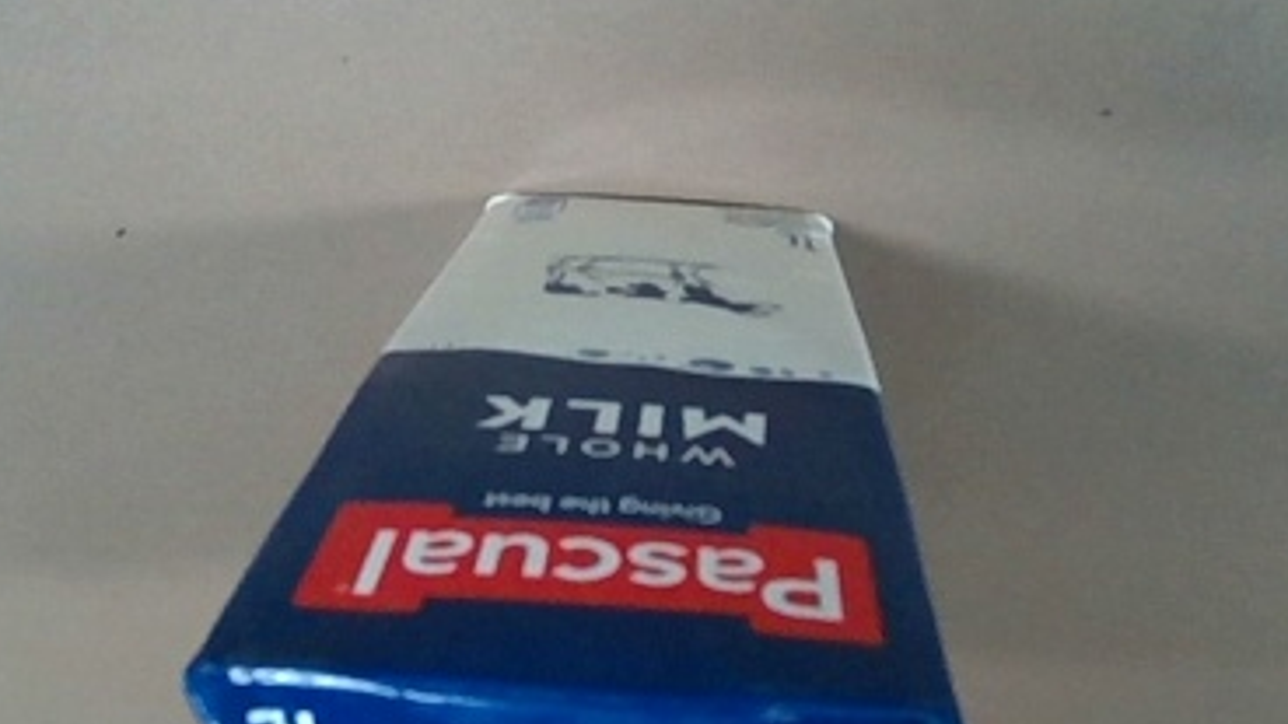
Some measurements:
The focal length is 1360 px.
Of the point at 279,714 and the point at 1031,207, the point at 1031,207 is lower.
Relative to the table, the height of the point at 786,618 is 17.4 cm.
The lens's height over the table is 29.1 cm.
